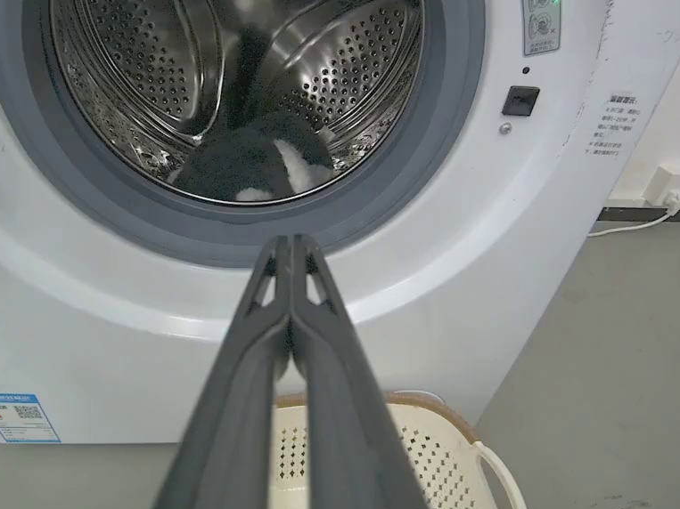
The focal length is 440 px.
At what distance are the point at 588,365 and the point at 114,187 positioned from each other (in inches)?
30.86

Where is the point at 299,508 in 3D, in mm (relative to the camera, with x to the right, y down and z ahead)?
(-49, 298, 525)

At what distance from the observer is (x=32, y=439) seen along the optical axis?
51.0 centimetres

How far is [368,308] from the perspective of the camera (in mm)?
433

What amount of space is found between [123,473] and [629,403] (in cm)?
75.2

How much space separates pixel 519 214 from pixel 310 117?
17.41 inches

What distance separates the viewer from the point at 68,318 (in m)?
0.384

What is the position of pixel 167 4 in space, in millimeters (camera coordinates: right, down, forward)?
(-239, -347, 555)

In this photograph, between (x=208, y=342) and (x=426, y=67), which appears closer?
(x=426, y=67)

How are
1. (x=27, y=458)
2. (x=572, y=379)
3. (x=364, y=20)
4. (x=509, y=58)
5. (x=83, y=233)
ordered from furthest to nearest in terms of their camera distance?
(x=572, y=379), (x=364, y=20), (x=27, y=458), (x=83, y=233), (x=509, y=58)

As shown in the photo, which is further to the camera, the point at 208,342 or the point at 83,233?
the point at 208,342

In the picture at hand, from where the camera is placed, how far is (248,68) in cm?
64.7

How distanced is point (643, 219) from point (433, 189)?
1005 mm

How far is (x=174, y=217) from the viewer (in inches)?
15.47

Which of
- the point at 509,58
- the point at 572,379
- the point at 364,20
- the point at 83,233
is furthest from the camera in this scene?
the point at 572,379

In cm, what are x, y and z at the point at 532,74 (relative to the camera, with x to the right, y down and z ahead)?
(13.7, -13.0, 31.5)

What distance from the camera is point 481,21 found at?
0.931ft

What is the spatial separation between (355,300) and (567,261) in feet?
0.646

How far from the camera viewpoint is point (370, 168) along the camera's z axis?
0.399 metres

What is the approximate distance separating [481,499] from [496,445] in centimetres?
20.1

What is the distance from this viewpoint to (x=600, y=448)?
0.667 meters

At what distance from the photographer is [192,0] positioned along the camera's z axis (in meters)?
0.570

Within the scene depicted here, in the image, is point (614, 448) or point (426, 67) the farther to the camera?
point (614, 448)
